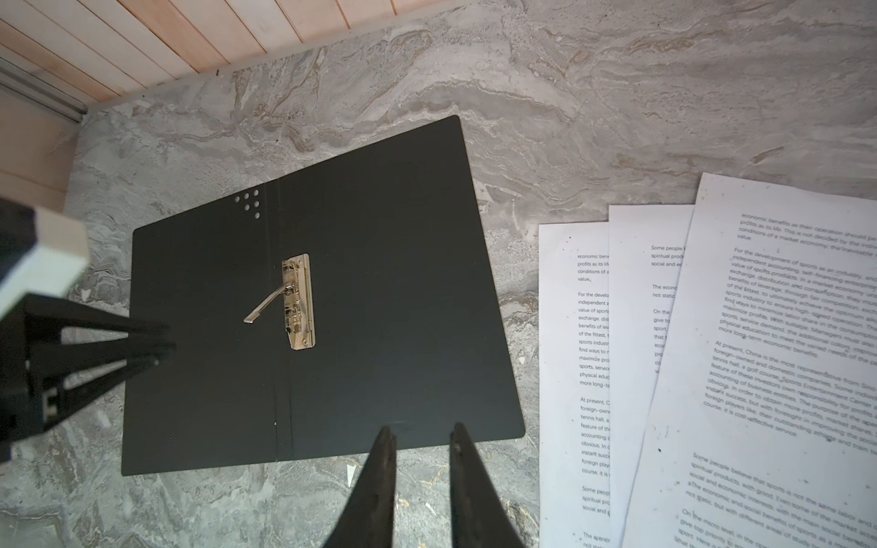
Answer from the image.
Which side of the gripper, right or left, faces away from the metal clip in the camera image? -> right
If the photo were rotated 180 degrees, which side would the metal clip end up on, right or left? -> right
